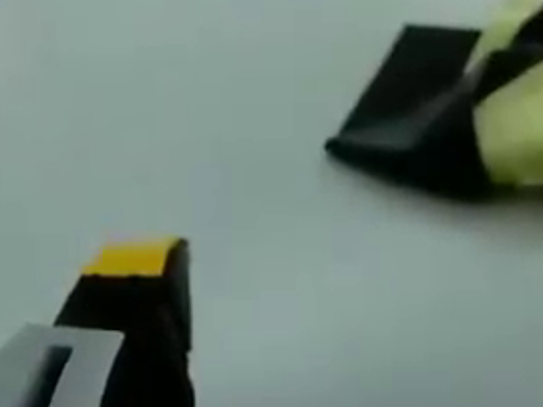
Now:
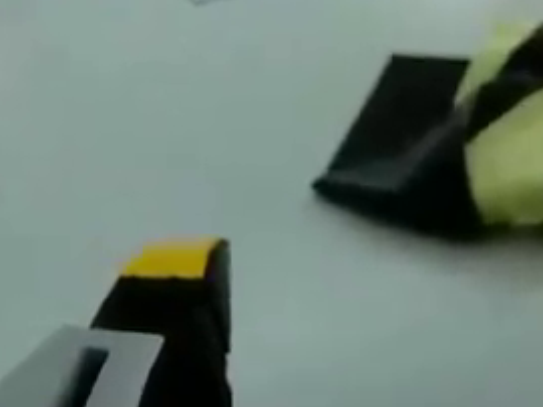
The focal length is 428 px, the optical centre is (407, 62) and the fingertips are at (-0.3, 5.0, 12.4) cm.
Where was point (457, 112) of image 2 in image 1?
[466, 80]
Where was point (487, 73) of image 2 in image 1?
[498, 42]
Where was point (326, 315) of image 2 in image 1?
[334, 273]
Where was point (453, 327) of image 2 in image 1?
[459, 285]
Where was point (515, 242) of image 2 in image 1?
[522, 203]
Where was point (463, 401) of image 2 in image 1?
[468, 361]
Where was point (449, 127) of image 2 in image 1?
[457, 94]
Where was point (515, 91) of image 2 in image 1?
[524, 60]
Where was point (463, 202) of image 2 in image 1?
[472, 162]
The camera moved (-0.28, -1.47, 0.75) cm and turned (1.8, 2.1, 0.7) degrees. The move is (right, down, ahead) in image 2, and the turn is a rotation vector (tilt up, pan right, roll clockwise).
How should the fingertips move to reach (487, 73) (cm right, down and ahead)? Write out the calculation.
In image 1: (498, 42)
Lens distortion: too large to triangulate
Estimated depth ~ 35.7 cm
Right of the camera = (x - centre x) * depth / focal length = (487 - 407) * 35.7 / 428 = 6.7 cm
Down from the camera = (y - centre y) * depth / focal length = (73 - 62) * 35.7 / 428 = 0.9 cm
Offset = (right, down, depth) - fingertips = (6.7, 0.9, 35.7) - (-0.3, 5.0, 12.4) = (7.0, -4.1, 23.3) cm
Would the fingertips close on that exact spot? no
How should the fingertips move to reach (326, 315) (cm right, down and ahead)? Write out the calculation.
In image 1: (334, 273)
Lens distortion: too large to triangulate
Estimated depth ~ 19.5 cm
Right of the camera ~ -4.3 cm
Down from the camera ~ 13.3 cm
Offset = (right, down, depth) - fingertips = (-4.3, 13.3, 19.5) - (-0.3, 5.0, 12.4) = (-4.0, 8.3, 7.1) cm
Would the fingertips close on that exact spot? no
